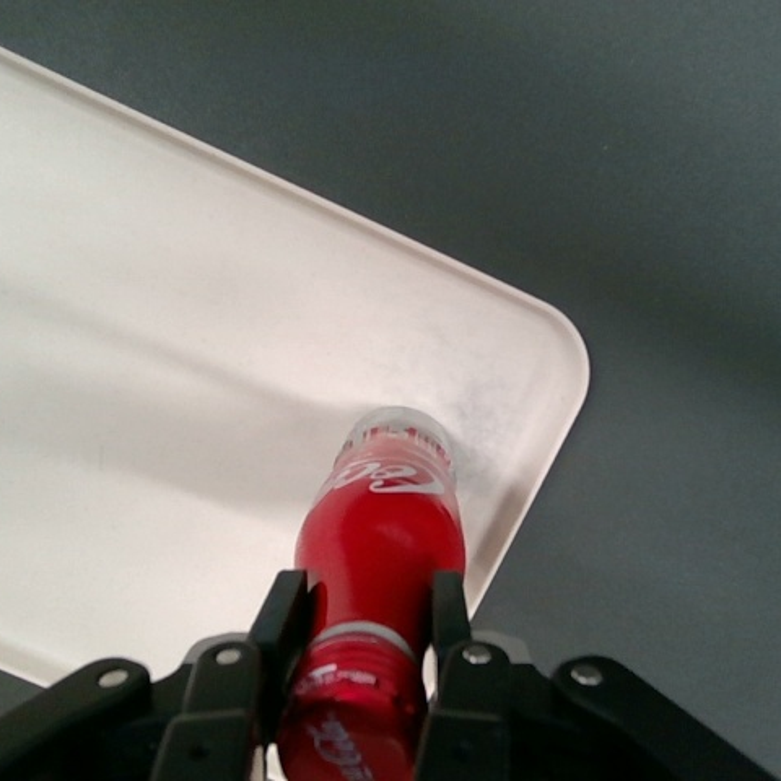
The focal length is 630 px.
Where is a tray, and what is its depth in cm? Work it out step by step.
Position in the image: (137, 337)
Opposite edges: (8, 670), (244, 164)
Size in pixels = sqrt((244 - 8)^2 + (670 - 164)^2) = 558 px
True size ≈ 27.2 cm
Depth = focal length * true size / size in pixels = 630 * 27.2 / 558 = 30.7 cm
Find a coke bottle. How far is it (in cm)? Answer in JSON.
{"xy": [383, 521], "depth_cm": 16.4}
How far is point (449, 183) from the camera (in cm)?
27.4
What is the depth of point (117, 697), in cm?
10.0
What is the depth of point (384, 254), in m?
0.28
